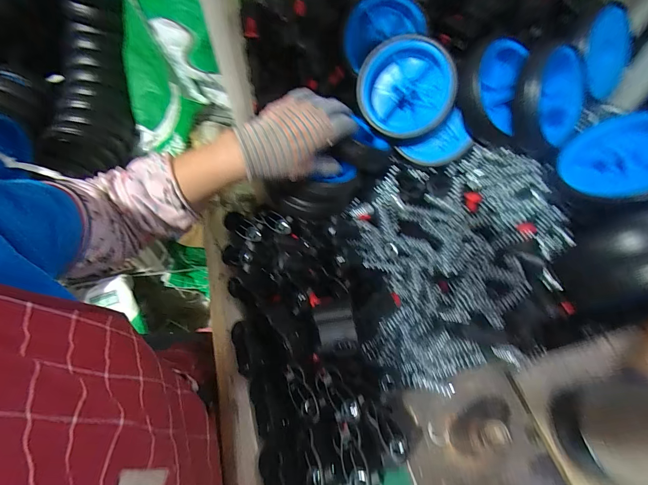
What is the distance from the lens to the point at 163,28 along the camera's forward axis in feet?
1.871

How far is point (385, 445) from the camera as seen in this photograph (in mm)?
303

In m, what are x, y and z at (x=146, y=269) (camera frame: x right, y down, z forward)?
(-0.457, 0.069, 0.794)

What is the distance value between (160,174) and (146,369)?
19.6 centimetres

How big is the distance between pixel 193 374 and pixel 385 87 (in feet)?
1.583

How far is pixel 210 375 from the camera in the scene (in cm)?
41.2

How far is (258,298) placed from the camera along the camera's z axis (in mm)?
384

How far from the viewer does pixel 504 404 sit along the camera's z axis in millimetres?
356

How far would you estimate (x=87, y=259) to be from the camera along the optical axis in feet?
1.064

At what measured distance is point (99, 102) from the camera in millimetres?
622

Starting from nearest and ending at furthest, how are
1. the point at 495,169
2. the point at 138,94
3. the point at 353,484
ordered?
the point at 353,484 → the point at 495,169 → the point at 138,94

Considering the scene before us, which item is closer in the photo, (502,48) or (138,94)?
(502,48)

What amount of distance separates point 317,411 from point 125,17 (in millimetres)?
784

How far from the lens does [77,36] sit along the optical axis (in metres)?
0.610

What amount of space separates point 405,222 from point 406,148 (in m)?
0.115

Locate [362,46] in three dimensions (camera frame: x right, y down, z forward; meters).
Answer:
(0.061, -0.310, 0.487)

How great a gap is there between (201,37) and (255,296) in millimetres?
482

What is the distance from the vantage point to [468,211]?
0.428 meters

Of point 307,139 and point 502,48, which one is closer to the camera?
point 307,139

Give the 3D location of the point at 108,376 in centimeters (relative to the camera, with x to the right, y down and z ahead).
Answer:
(-16.8, 10.5, 24.1)

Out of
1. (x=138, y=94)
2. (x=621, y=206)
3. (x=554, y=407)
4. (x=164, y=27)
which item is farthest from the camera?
(x=138, y=94)

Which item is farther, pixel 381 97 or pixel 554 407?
pixel 381 97

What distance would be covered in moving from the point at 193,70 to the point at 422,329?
622 millimetres
